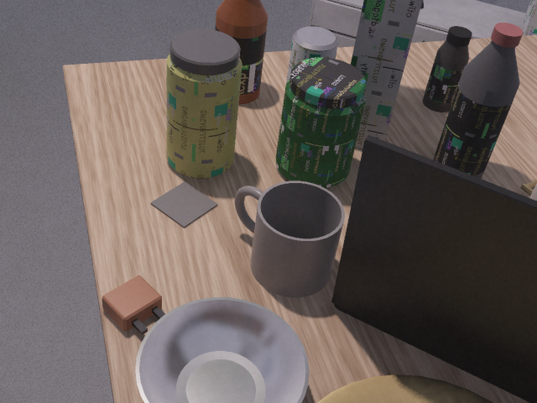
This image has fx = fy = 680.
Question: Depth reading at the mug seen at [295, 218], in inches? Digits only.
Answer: 27.8

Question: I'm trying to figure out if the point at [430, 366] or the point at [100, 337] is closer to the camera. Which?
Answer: point at [430, 366]

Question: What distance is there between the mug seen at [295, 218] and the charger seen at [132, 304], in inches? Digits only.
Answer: 7.5

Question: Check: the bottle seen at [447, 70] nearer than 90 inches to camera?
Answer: Yep

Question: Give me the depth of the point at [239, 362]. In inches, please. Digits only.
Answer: 23.6

